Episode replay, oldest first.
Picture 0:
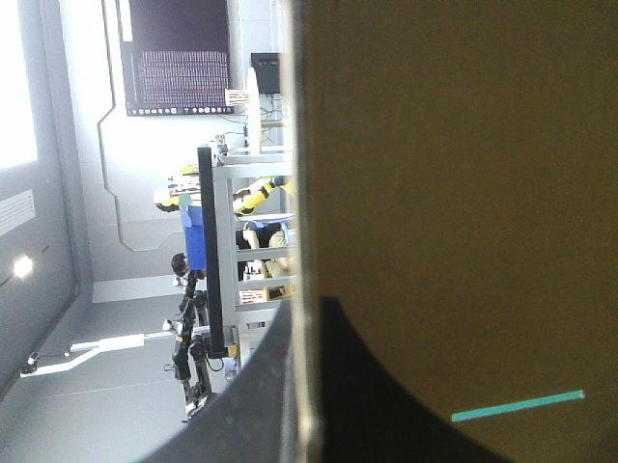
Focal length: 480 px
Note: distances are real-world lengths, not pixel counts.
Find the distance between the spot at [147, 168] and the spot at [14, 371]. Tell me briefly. 1.77 m
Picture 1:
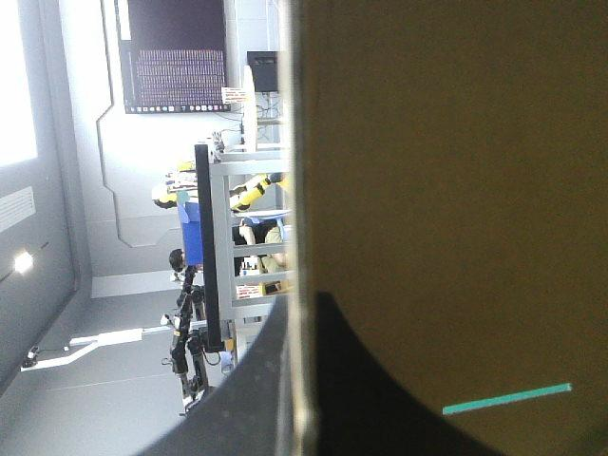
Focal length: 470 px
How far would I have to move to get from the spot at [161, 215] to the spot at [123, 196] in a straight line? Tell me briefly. Around 0.36 m.
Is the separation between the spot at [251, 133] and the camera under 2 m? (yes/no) No
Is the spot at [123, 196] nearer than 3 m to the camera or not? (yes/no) No
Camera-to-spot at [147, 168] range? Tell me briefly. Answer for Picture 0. 4.06 m, roughly.
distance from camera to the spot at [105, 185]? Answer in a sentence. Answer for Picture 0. I'd estimate 4.01 m.
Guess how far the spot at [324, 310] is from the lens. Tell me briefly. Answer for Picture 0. Roughly 0.11 m from the viewpoint.
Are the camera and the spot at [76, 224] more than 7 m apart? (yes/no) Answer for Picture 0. No
